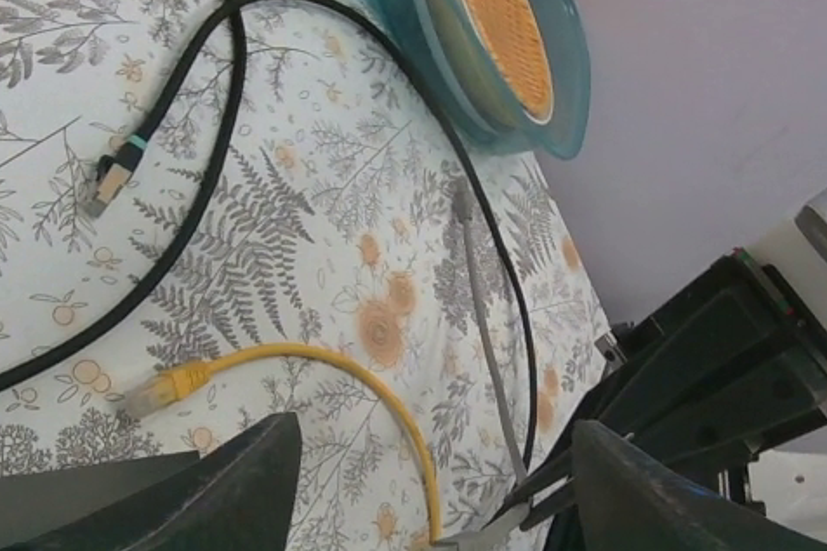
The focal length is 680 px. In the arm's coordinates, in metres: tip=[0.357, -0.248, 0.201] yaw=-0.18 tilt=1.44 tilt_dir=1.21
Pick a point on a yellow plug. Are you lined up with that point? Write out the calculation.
Yellow plug: at (181, 381)
Going straight down, the gripper lands at: (32, 528)
Gap right in the picture ~ 0.038 m
Gap up in the picture ~ 0.068 m
Picture right, in the arm's axes = (cos(yaw), sin(yaw)) = (cos(-0.18), sin(-0.18)) = (0.984, -0.179)
Picture up, in the arm's axes = (-sin(yaw), cos(yaw)) = (0.179, 0.984)
Move = gap right * picture right + gap up * picture up = 0.038 * (0.984, -0.179) + 0.068 * (0.179, 0.984) = (0.050, 0.060) m
Goal = tip + move = (0.357, -0.248) + (0.050, 0.060) = (0.407, -0.188) m
Length of the move = sqrt(0.050**2 + 0.060**2) = 0.078 m
Lined up (within 0.02 m)? 0.078 >= 0.02, so no
